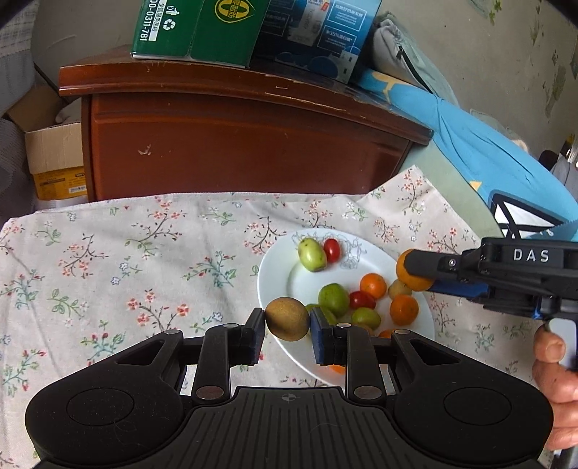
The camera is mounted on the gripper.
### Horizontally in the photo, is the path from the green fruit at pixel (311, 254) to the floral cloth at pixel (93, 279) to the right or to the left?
left

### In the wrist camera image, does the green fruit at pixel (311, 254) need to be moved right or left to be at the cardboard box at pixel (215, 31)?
left

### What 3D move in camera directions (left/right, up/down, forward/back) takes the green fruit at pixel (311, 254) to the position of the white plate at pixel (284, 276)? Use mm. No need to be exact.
left 28, down 20 and back 9

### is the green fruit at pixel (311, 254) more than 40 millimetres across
Nope.

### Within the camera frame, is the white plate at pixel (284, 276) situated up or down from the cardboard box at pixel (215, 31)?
down

